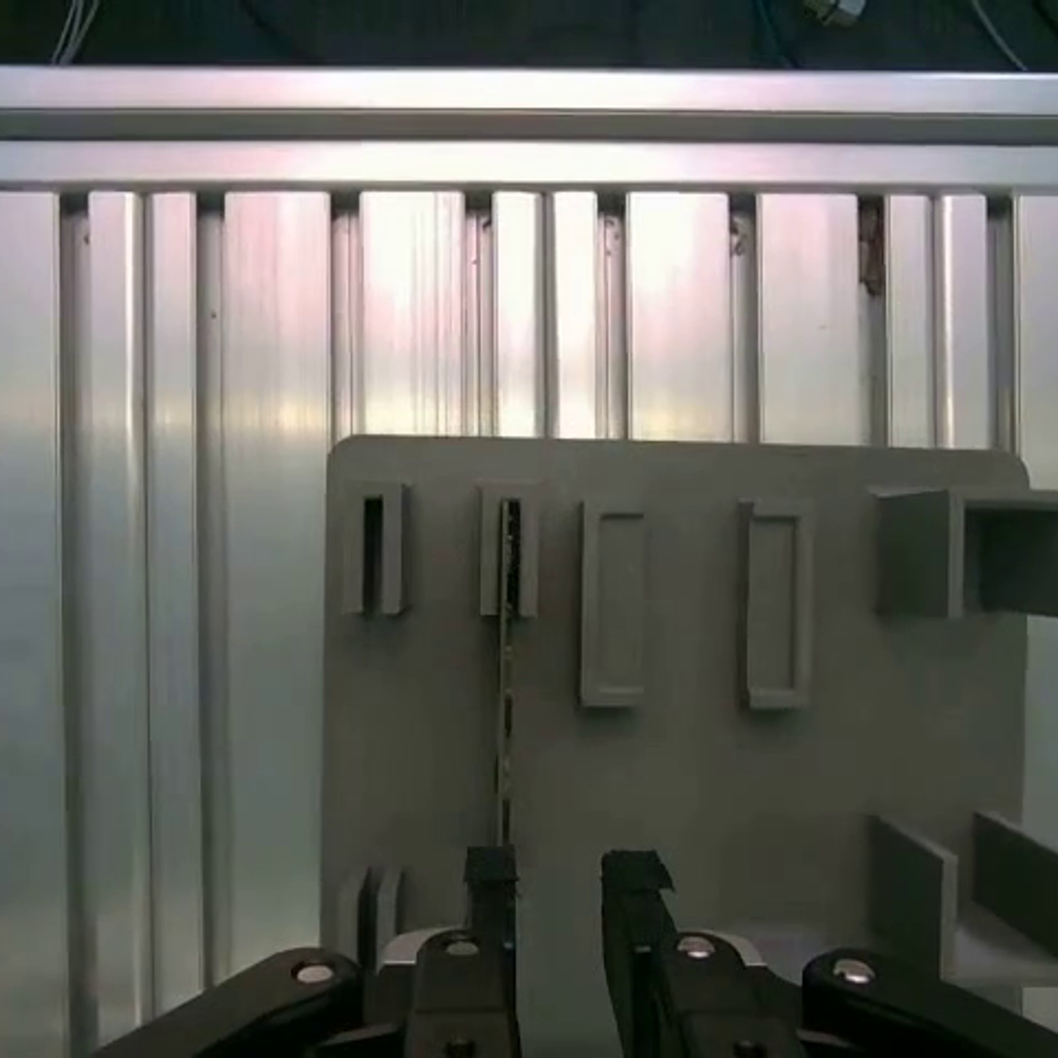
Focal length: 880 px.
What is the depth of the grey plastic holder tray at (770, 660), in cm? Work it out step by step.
Physical size ≈ 20.4 cm
Edges: (327, 742), (1021, 755)
Size in pixels = √((1021 - 327)² + (755 - 742)²) = 694 px
Depth = focal length · physical size / size in pixels = 880 · 20.4 / 694 = 25.9 cm
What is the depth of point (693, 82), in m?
0.259
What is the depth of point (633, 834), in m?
0.252
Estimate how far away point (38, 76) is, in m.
0.252
